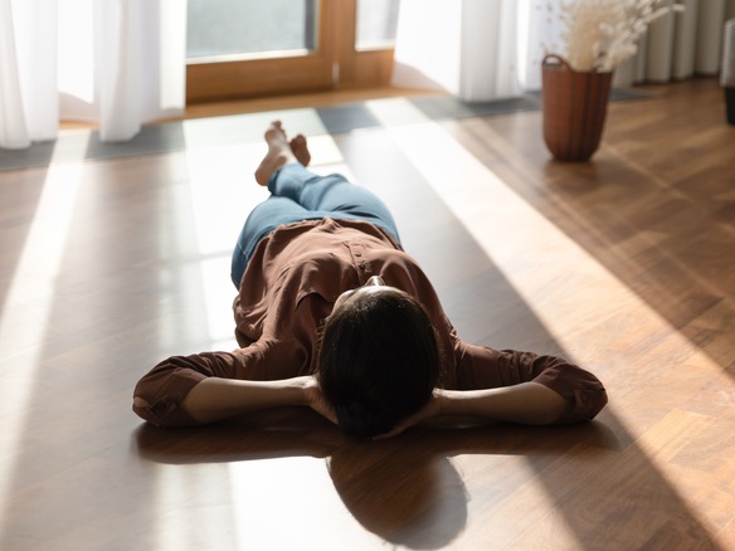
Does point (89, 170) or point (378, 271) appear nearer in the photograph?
point (378, 271)

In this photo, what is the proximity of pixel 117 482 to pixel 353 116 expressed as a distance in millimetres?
2836

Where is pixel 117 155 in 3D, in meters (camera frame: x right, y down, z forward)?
(-0.77, -0.37, 3.71)

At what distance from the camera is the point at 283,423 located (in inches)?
76.5

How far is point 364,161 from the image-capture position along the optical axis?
147 inches

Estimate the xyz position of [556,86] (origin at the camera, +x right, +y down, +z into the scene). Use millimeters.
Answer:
(604, -604, 3847)

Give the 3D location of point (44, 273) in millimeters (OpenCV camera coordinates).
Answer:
(-705, -4, 2619)

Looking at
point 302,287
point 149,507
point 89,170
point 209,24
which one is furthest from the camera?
point 209,24

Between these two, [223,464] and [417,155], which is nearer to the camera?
[223,464]

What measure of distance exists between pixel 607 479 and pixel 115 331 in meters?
1.00

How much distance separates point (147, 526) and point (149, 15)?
277cm

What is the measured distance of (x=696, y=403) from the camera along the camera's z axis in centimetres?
207

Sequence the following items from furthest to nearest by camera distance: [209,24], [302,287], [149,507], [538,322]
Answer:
[209,24] > [538,322] > [302,287] > [149,507]

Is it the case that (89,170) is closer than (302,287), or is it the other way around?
(302,287)

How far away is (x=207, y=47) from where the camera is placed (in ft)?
15.1

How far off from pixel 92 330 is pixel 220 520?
0.78 meters

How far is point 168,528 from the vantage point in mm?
1607

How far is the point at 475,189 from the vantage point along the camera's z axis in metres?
3.52

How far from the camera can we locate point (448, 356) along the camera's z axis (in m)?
2.00

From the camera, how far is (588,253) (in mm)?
2963

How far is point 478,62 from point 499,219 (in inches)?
68.9

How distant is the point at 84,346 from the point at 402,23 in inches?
120

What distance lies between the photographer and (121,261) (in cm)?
273
